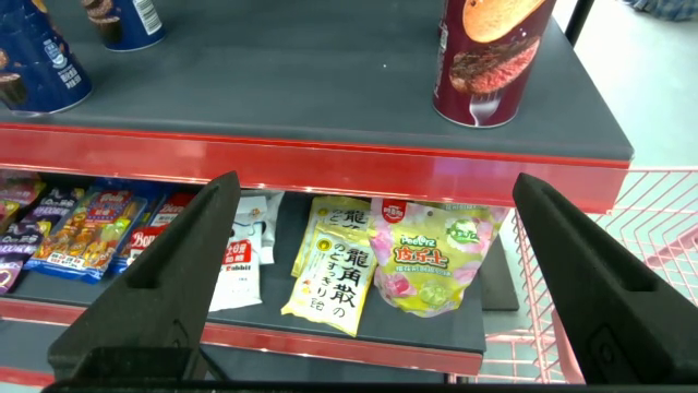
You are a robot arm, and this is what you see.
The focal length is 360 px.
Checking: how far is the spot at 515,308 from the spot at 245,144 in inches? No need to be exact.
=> 40 inches
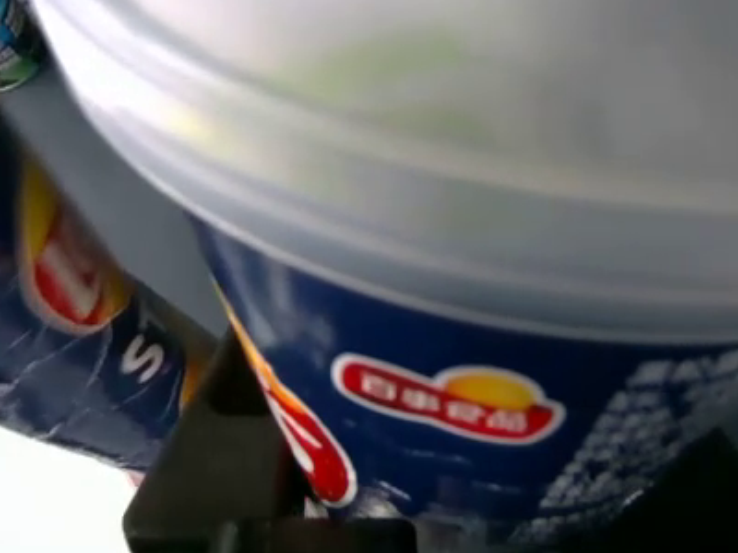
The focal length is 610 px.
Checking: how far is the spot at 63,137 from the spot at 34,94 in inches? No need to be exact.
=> 2 inches
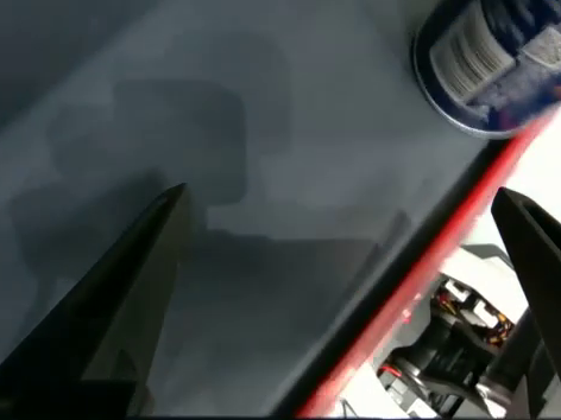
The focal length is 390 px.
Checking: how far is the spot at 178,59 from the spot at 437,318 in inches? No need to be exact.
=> 37 inches
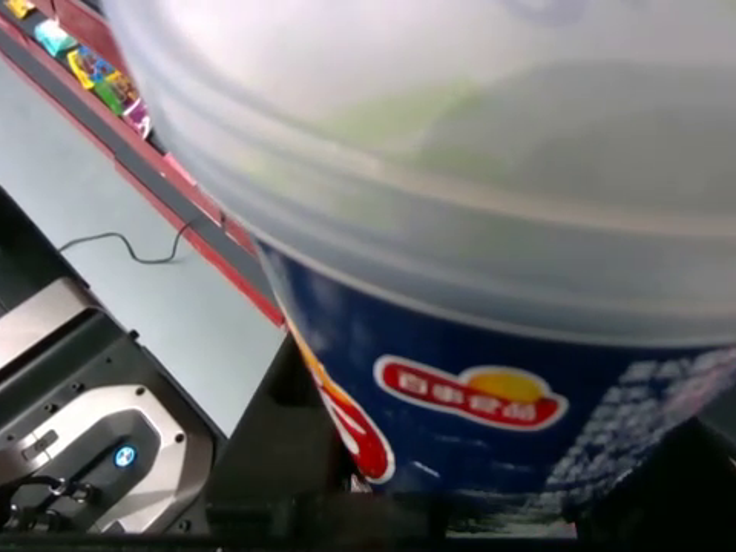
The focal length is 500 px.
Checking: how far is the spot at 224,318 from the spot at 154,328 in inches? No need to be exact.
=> 8 inches
